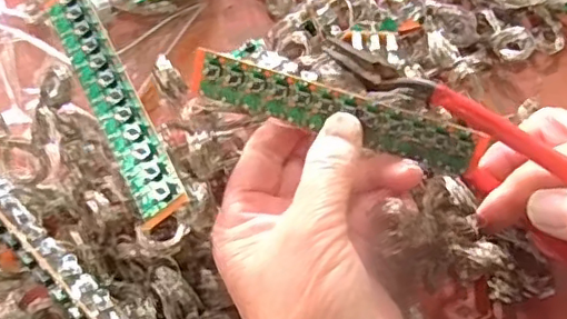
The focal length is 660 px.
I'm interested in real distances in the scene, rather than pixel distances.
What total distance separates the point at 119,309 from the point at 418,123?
0.474ft

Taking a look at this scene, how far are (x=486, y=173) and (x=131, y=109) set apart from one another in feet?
0.53

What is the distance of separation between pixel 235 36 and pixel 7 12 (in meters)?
0.13

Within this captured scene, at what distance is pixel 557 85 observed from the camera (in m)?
0.36

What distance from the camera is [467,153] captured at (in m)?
0.27

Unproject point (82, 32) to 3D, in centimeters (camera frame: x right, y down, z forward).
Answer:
(-9.0, -5.8, 30.5)

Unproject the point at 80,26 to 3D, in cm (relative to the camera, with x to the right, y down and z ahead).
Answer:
(-9.2, -6.2, 30.6)

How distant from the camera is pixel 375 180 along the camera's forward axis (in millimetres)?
273

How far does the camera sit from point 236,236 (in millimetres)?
265

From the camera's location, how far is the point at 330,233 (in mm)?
239

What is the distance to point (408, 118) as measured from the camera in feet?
0.88

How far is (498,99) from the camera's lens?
1.180 ft

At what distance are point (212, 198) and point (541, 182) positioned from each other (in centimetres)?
13.9

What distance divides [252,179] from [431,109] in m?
0.08

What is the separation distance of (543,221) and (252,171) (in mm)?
119

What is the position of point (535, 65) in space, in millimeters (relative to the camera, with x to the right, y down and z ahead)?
(149, -56, 373)

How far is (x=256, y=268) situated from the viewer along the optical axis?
248 mm

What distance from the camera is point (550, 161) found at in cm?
25.0
